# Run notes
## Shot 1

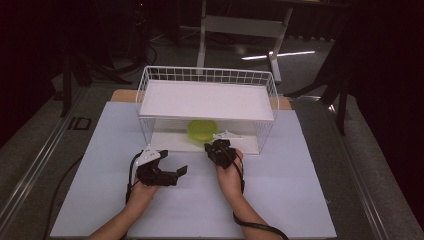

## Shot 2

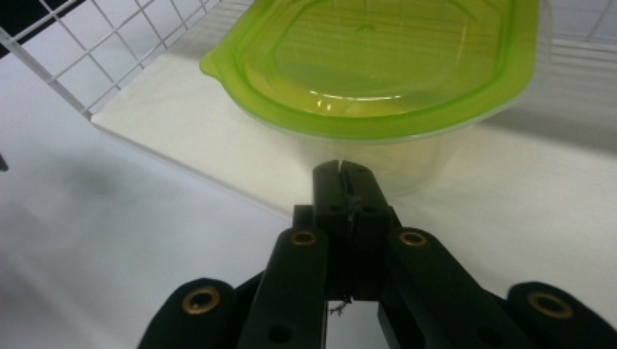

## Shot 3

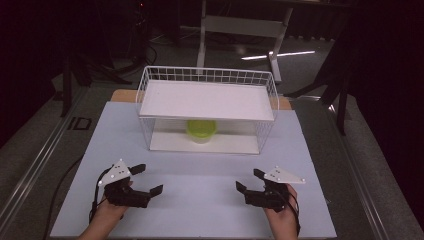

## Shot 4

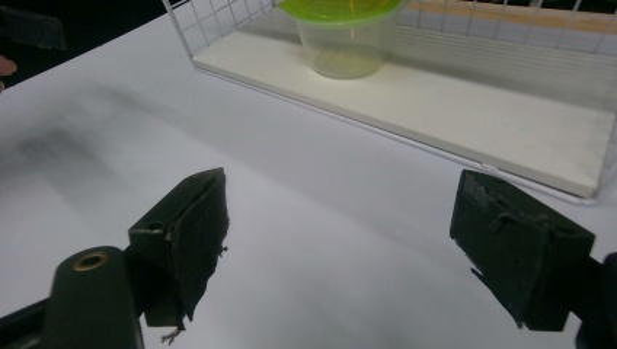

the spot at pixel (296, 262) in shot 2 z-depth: 63 millimeters
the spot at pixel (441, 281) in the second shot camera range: 59 millimeters
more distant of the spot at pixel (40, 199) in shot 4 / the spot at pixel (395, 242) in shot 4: the spot at pixel (40, 199) in shot 4
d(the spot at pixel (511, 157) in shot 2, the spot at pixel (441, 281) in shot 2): 106 millimeters
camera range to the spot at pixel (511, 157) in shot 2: 138 millimeters
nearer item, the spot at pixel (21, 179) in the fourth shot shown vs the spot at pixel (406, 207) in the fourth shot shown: the spot at pixel (406, 207) in the fourth shot shown
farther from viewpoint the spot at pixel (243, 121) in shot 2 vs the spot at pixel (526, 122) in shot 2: the spot at pixel (243, 121) in shot 2
